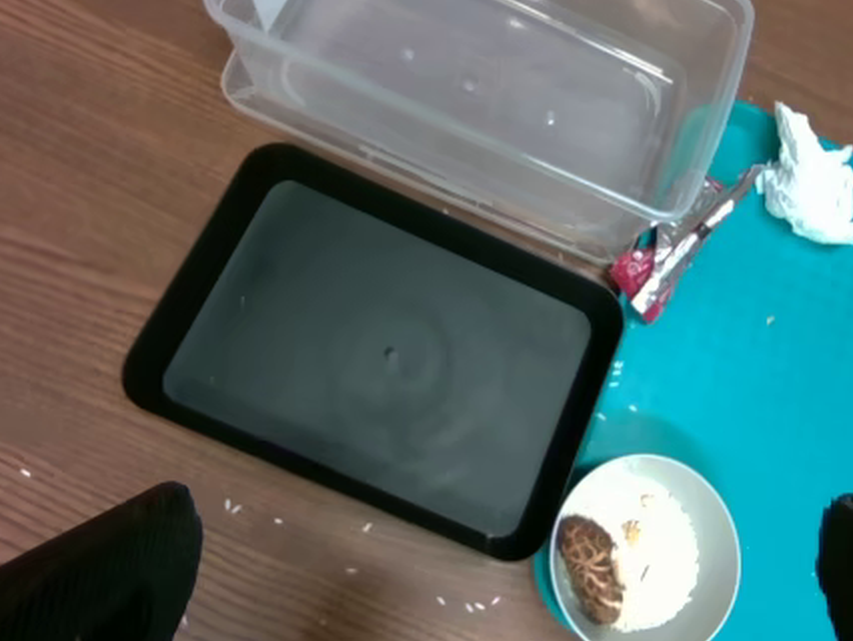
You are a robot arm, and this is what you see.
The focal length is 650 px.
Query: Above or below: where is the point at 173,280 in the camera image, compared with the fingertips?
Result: above
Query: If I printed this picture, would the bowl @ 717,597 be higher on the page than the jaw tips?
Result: no
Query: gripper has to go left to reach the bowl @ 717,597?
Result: no
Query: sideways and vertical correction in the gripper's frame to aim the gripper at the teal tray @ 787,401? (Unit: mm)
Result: right: 204 millimeters, down: 212 millimeters
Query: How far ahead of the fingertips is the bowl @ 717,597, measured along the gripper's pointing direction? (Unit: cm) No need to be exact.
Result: 21 centimeters
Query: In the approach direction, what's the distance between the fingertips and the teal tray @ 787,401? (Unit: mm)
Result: 324 millimeters
